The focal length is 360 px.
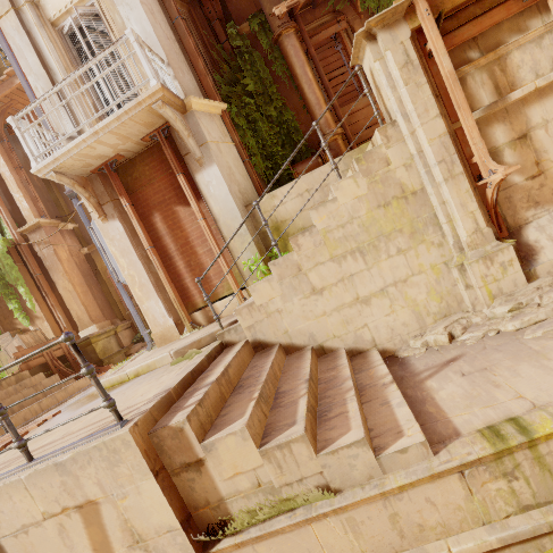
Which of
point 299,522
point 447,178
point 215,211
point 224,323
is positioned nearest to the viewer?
point 299,522

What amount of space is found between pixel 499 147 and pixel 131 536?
6.78 metres

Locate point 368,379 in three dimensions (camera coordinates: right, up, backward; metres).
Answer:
(1.24, -1.40, -4.76)

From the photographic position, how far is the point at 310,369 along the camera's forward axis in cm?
481

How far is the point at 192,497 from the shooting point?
3326 millimetres

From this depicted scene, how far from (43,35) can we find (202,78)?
372cm

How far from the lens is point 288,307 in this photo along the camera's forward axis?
6.00 m

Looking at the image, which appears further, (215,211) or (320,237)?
(215,211)

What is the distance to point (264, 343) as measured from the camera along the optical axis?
6.10m

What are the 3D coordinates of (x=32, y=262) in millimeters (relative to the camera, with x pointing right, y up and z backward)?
(-8886, 435, -13477)

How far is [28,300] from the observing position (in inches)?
520

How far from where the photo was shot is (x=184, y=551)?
3.16m

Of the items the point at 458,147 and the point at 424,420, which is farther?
the point at 458,147

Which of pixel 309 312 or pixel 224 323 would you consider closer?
pixel 309 312

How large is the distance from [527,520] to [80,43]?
11.9 m

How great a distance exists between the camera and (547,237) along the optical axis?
535 cm

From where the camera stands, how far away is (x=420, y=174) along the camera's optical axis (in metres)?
5.56

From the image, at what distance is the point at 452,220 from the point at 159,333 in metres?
6.85

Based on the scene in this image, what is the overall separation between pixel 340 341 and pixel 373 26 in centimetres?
455

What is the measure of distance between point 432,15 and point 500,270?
141 inches

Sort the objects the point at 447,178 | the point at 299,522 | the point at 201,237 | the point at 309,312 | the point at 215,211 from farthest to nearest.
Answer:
the point at 201,237
the point at 215,211
the point at 309,312
the point at 447,178
the point at 299,522

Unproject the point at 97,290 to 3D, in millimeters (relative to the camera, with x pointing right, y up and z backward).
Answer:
(-7164, -608, -14658)

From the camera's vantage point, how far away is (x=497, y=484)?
288 cm
